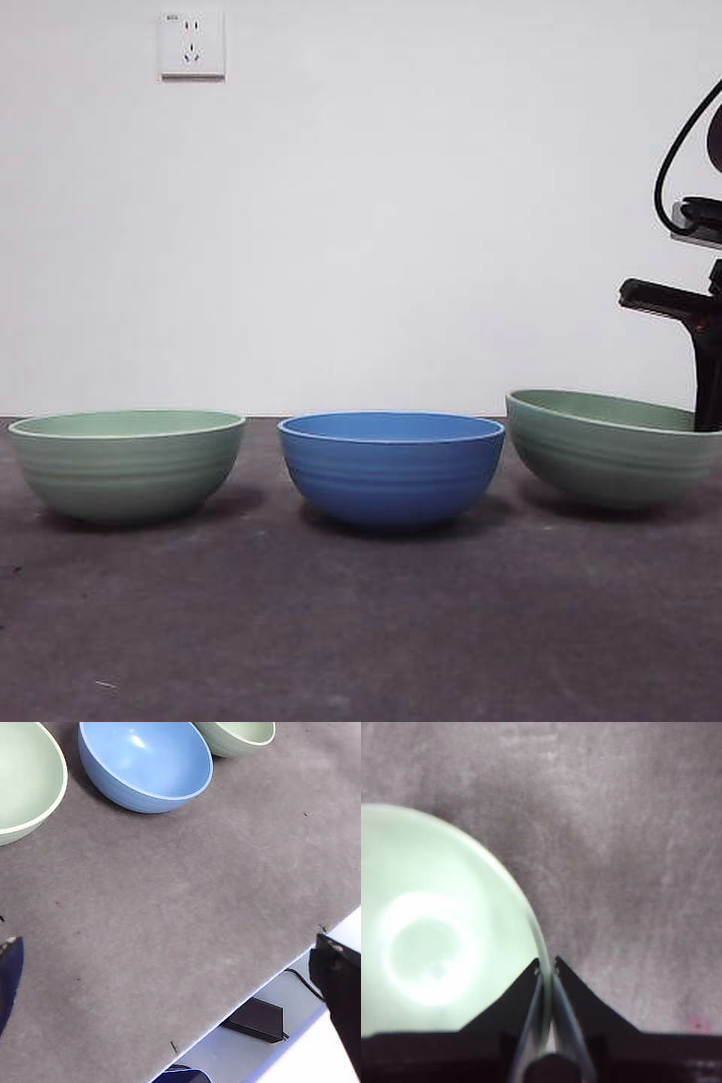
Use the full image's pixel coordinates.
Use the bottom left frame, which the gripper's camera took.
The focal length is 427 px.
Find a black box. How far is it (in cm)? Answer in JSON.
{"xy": [256, 1019], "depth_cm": 127.4}
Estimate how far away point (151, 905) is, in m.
0.383
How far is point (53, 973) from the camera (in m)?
0.314
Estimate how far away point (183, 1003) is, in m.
0.347
